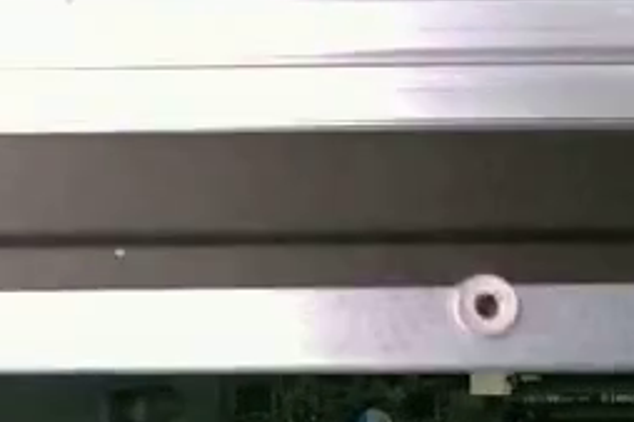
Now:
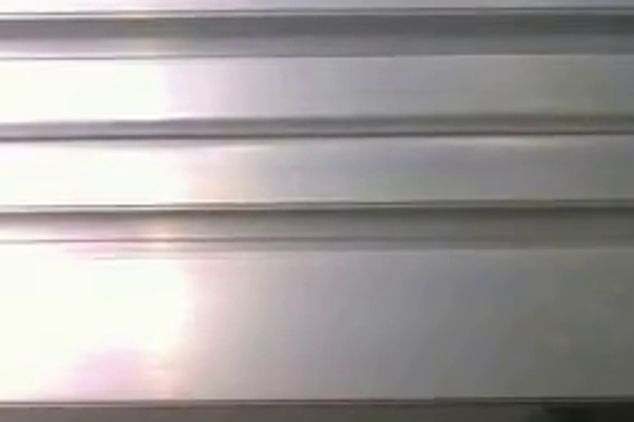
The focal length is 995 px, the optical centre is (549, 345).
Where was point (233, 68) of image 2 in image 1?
[602, 5]
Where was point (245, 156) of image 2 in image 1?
[609, 77]
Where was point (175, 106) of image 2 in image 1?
[556, 36]
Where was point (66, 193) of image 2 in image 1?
[465, 107]
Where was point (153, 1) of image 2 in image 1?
out of view
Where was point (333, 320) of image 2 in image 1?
out of view
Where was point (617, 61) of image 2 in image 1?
out of view
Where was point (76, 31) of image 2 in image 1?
out of view
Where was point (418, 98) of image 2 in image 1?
out of view
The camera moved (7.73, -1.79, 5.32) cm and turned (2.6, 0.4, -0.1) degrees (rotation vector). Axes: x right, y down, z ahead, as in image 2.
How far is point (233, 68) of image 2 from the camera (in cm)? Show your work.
In image 1: (602, 5)
Lens distortion: small
Corrected for the turn = (602, 5) rotated by (-2.6, -0.4, 0.1) degrees = (595, 55)
Shift in x = 595 - 233 = 362 px
Pixels from centre = 595 - 549 = 46 px
Depth = (focal length × move right - pixels from centre × move ahead) / shift = (995 × 7.73 - 46 × 5.32) / 362 = (7691.35 - 244.72) / 362 = 7446.63 / 362 = 20.6 cm
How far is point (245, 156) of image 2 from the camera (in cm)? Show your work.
In image 1: (609, 77)
Lens distortion: small
Corrected for the turn = (609, 77) rotated by (-2.6, -0.4, 0.1) degrees = (602, 125)
Shift in x = 602 - 245 = 357 px
Pixels from centre = 602 - 549 = 53 px
Depth = (focal length × move right - pixels from centre × move ahead) / shift = (995 × 7.73 - 53 × 5.32) / 357 = (7691.35 - 281.96) / 357 = 7409.39 / 357 = 20.8 cm
